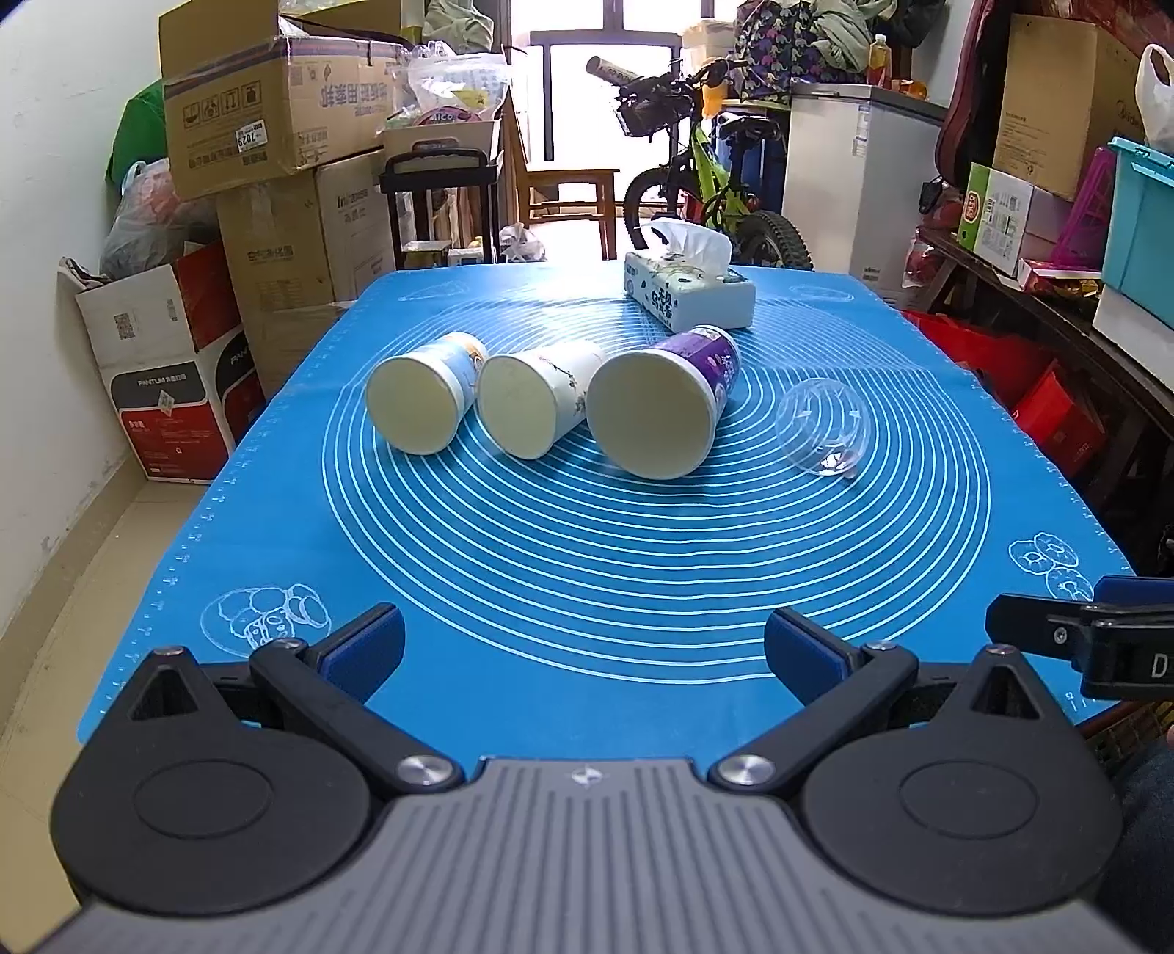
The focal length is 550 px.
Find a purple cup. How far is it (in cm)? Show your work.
Position in the image: (654, 402)
Edge pixels: (649, 347), (693, 470)
Span in the image = √((693 − 649)² + (470 − 347)²) = 131 px
Actual span ≈ 7.3 cm
Distance = focal length × actual span / span in the image = 550 × 7.3 / 131 = 30.6 cm
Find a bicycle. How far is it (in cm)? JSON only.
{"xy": [654, 104], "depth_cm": 127.3}
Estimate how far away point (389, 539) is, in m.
0.29
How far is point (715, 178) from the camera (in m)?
1.18
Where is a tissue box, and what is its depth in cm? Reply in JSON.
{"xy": [674, 289], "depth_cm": 46.9}
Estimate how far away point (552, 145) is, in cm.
258.8
